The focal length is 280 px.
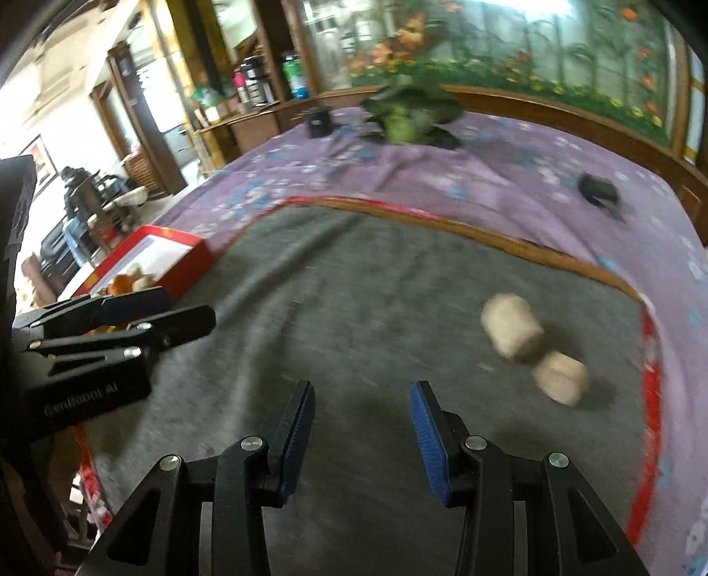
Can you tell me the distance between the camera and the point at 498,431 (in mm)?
117

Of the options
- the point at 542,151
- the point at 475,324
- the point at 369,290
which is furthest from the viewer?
the point at 542,151

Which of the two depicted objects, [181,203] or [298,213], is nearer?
[298,213]

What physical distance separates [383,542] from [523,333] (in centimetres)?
12.5

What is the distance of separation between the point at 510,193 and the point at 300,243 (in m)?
0.208

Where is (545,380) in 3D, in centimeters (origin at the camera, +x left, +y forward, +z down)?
(-10.2, 12.0, 4.6)

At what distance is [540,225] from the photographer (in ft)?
0.688

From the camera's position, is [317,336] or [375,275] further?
[375,275]

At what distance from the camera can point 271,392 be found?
15.6 centimetres

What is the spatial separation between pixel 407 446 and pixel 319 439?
4.6cm

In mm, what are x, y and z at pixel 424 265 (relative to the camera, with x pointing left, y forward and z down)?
(-51, 204, -17)

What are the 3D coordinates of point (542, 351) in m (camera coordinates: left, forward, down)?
(-0.113, 0.140, 0.035)

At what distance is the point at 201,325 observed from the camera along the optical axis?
13.6 cm

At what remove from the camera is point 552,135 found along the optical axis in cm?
39.2

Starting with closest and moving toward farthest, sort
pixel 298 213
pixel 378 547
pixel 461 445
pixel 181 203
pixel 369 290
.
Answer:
pixel 461 445
pixel 378 547
pixel 369 290
pixel 298 213
pixel 181 203

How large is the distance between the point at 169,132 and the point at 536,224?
188.42 inches

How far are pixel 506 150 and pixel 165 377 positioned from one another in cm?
49.4

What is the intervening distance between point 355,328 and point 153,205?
4.188 meters

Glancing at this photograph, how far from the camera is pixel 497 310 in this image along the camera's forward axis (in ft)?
0.470

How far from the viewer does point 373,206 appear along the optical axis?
26.1 centimetres

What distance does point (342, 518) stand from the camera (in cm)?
10.3

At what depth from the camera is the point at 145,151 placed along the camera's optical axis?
262.7 cm
